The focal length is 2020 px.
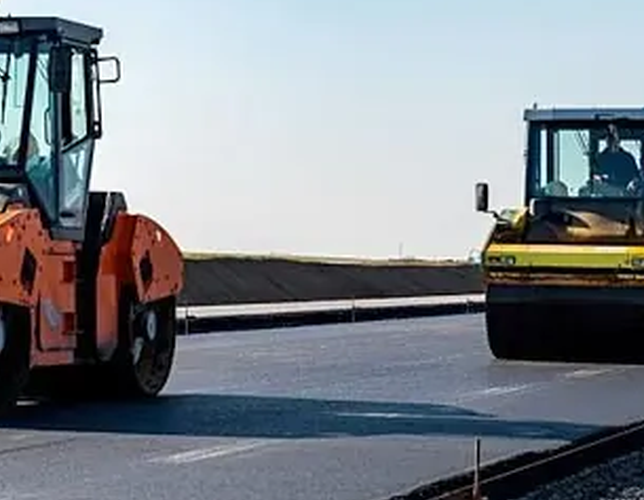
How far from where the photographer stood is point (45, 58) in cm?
1632

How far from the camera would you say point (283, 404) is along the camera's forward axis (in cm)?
1722

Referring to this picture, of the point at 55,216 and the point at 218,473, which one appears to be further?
the point at 55,216

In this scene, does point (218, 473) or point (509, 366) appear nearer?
point (218, 473)

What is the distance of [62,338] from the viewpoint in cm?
1632

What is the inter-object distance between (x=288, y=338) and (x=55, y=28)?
14.1 metres

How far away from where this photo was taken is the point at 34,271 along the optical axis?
51.0 feet

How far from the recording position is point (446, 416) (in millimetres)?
16449

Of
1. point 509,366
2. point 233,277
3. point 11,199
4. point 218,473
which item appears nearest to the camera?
point 218,473

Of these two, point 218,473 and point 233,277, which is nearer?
point 218,473

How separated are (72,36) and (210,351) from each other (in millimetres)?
9646

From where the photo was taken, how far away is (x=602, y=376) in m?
21.6

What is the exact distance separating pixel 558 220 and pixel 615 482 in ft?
34.8

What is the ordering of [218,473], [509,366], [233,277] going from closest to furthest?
1. [218,473]
2. [509,366]
3. [233,277]

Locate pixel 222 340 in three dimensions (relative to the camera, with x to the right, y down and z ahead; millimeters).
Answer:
(-1421, 1300, 28930)

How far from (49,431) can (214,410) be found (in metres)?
2.30

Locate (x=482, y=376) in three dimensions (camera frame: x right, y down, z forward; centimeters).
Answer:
(169, 134, 2130)

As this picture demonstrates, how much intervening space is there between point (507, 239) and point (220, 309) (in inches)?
784

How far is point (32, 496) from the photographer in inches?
433

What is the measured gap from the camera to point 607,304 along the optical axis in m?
23.0

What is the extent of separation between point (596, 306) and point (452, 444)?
8998mm

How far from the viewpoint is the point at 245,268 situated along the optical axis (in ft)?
202

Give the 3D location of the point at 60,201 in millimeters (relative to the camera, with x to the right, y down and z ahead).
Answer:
(-2121, -392, 16422)
